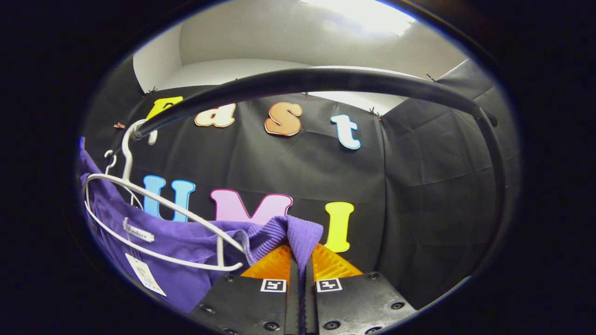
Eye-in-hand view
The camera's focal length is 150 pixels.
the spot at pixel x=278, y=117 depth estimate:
787mm.
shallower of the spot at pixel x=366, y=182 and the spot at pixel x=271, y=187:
The spot at pixel x=271, y=187.
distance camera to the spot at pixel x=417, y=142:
707mm.
